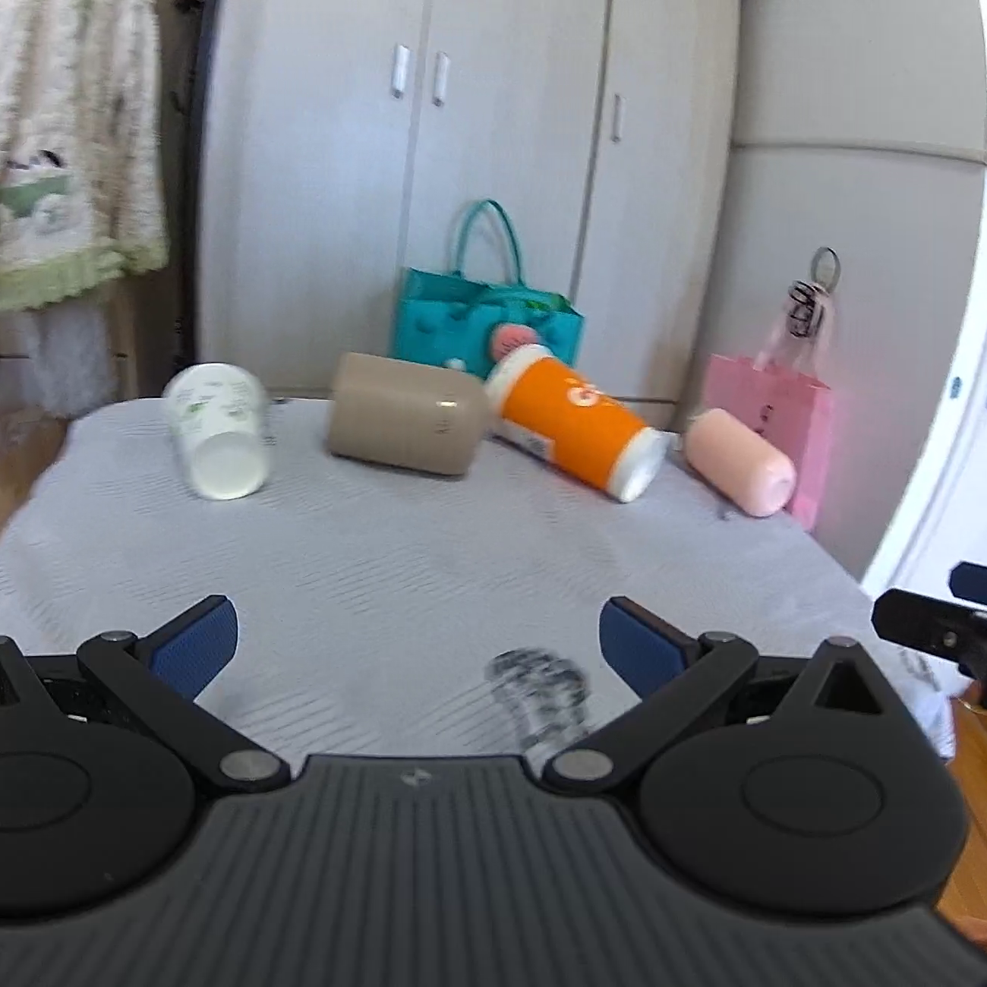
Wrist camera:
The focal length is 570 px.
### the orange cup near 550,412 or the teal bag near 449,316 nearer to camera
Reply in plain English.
That would be the orange cup.

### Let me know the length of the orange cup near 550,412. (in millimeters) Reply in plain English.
My estimate is 153 mm.

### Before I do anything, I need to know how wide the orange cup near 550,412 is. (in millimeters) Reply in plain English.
roughly 69 mm

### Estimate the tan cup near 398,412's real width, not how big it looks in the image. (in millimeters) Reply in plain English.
Around 72 mm, I'd say.

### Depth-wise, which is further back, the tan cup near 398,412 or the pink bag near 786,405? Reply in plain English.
The pink bag is more distant.

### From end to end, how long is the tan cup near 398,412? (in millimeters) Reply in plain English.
Somewhere around 106 mm.

